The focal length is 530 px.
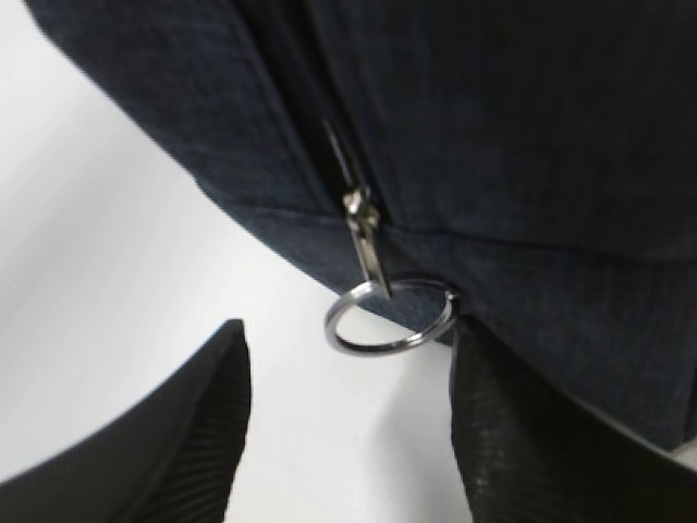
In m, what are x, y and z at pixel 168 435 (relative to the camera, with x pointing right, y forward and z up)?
(-0.025, 0.074, -0.027)

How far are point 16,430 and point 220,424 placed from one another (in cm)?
17.9

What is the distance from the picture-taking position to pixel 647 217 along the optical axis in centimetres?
6.3

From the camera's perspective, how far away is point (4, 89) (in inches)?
14.12

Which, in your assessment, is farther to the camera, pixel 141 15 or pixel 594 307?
pixel 594 307

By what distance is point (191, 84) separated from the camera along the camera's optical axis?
0.074m

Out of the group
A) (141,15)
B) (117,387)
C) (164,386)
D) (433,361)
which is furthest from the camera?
(117,387)

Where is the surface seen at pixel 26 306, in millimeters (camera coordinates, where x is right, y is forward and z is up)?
(-153, 255, -31)

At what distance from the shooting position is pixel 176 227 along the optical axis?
239 mm

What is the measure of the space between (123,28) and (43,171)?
0.271 metres

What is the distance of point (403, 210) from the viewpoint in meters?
0.084

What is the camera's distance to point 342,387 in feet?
0.580

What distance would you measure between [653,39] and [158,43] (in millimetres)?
55

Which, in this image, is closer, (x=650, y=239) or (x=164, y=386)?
(x=650, y=239)

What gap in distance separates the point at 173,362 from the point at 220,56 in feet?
0.546

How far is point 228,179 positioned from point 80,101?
0.874 ft

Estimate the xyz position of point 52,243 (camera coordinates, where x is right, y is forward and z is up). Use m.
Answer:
(-0.148, 0.268, -0.001)

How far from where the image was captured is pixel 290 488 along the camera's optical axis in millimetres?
169

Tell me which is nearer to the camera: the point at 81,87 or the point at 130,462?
the point at 130,462

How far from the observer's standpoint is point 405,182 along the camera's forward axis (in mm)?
75

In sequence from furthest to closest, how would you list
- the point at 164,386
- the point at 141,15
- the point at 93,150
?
the point at 93,150
the point at 164,386
the point at 141,15

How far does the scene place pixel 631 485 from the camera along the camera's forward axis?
6.2 cm

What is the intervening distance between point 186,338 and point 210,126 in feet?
0.479
